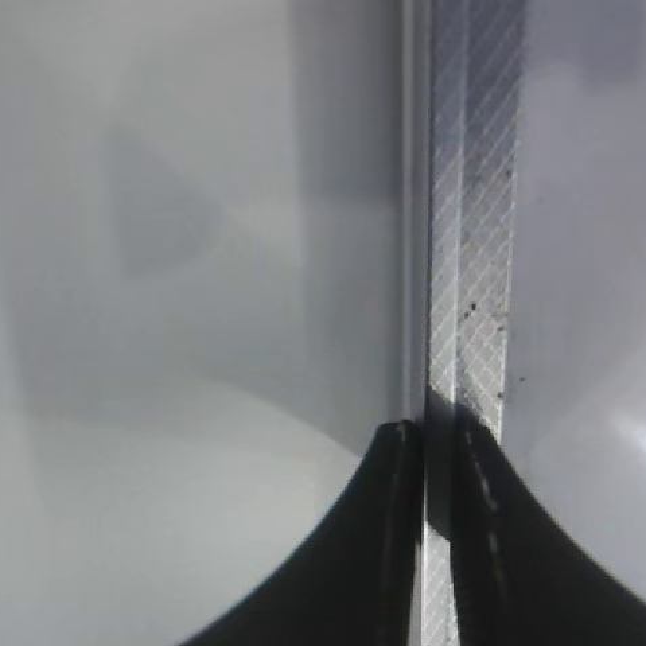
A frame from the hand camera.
sideways alignment to the patterned metal frame rail: Right: 0.2 inches.
